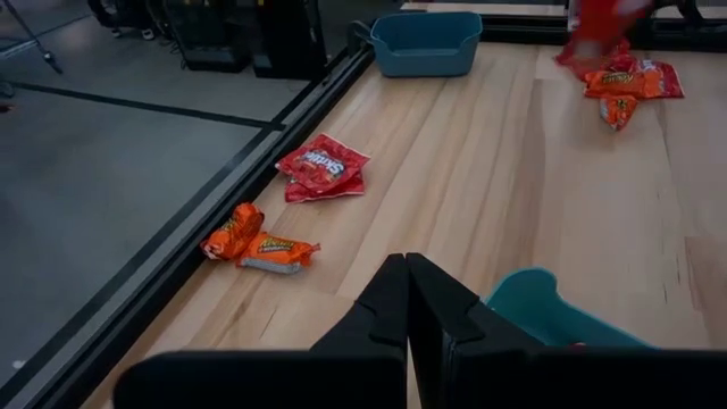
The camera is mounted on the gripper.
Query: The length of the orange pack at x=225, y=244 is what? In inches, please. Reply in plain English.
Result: The true length of the orange pack at x=225, y=244, not its pixel size, is 2.3 in.
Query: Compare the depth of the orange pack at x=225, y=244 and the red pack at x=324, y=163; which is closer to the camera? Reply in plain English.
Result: Comparing the orange pack at x=225, y=244 and the red pack at x=324, y=163, the smaller distance from the camera belongs to the orange pack.
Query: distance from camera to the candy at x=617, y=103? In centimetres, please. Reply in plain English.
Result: The distance between the lens and the candy at x=617, y=103 is 41.2 cm.
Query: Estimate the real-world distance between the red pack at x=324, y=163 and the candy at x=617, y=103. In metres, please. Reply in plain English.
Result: As the crow flies, the red pack at x=324, y=163 to the candy at x=617, y=103 is 0.336 m.
